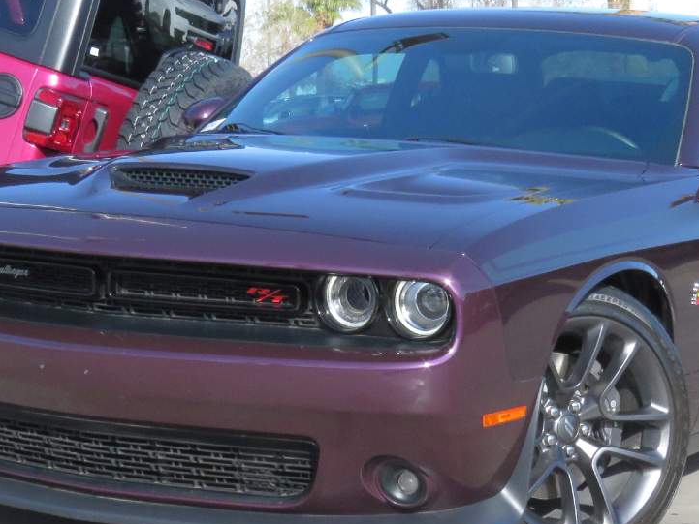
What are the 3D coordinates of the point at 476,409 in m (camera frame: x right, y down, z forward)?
(0.27, 0.32, 3.63)

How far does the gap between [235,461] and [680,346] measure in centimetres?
135

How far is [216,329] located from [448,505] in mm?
643

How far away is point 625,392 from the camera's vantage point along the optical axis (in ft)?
14.3

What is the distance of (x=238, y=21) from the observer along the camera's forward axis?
899cm

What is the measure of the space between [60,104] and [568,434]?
3606 mm

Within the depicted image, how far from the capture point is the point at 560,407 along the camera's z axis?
412 centimetres

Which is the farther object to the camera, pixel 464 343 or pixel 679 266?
pixel 679 266

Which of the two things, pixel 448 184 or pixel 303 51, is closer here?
pixel 448 184

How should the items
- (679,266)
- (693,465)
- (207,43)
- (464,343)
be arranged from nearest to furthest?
(464,343)
(679,266)
(693,465)
(207,43)

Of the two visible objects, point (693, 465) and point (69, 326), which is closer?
point (69, 326)

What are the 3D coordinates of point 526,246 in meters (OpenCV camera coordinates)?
(0.40, -0.03, 3.78)

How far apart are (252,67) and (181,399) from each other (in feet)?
134

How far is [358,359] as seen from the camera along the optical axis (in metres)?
3.59

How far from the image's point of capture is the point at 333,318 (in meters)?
3.69

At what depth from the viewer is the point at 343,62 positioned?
5.57m

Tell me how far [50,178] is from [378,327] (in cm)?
119

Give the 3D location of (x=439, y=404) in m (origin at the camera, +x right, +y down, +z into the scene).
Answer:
(0.19, 0.30, 3.57)

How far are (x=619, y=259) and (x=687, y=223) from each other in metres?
0.47

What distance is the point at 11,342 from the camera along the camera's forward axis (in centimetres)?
388

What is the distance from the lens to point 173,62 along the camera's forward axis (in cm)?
726

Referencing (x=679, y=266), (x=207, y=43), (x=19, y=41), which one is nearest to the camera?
(x=679, y=266)

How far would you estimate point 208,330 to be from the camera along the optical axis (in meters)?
3.74
